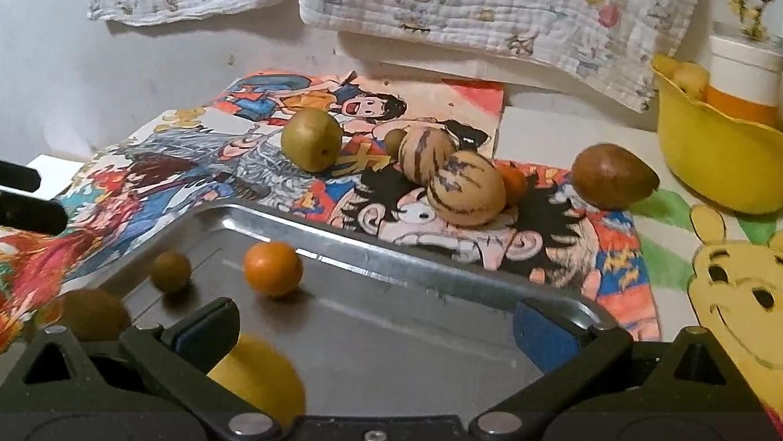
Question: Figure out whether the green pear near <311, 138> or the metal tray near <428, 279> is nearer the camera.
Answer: the metal tray

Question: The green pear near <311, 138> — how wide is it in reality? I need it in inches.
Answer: roughly 2.1 in

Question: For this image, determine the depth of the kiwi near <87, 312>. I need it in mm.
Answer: roughly 168 mm

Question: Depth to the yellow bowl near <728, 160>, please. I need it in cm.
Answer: roughly 26.5 cm

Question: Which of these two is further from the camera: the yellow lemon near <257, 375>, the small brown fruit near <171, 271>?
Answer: the small brown fruit

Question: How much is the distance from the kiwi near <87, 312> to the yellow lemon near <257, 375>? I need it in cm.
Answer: roughly 10.2 cm

